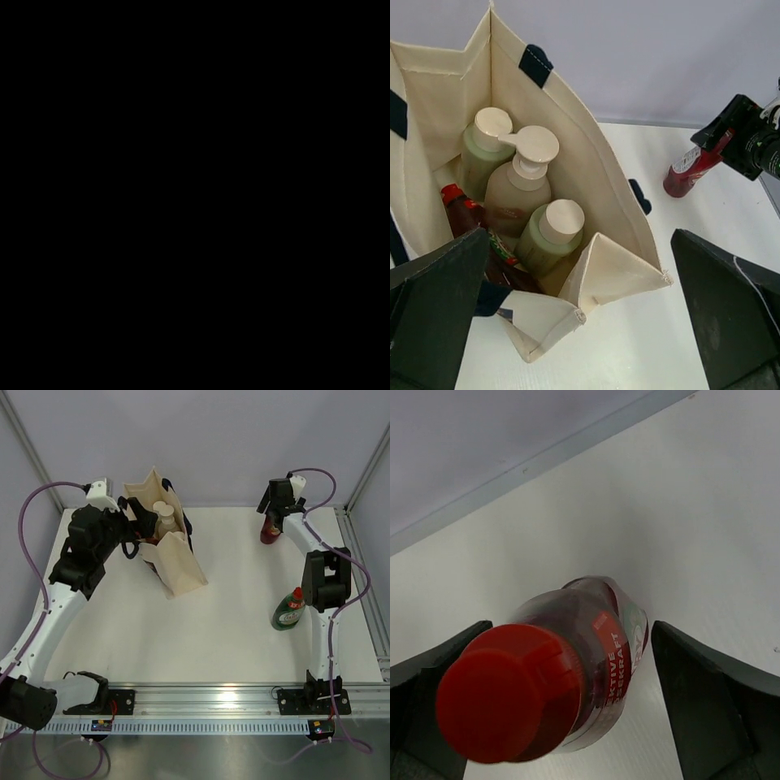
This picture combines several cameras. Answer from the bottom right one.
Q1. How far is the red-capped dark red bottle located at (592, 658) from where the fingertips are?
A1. 65 millimetres

